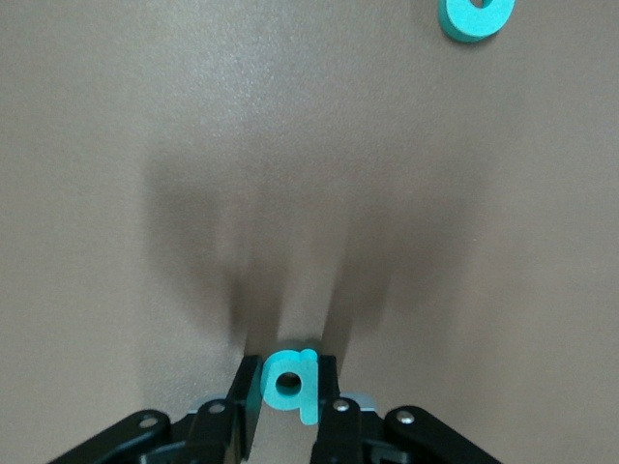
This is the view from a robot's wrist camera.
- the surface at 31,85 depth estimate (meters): 0.13
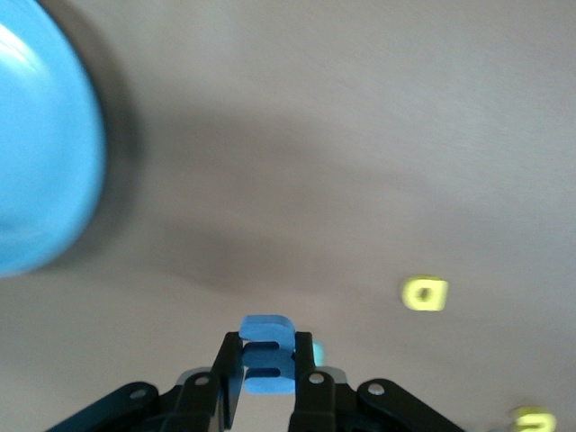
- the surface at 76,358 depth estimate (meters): 0.28
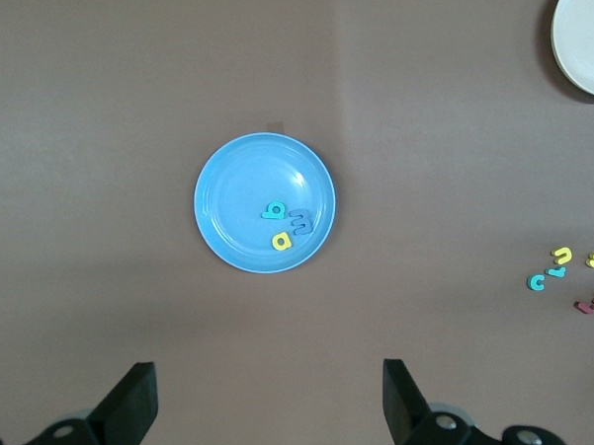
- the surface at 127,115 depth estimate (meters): 0.54
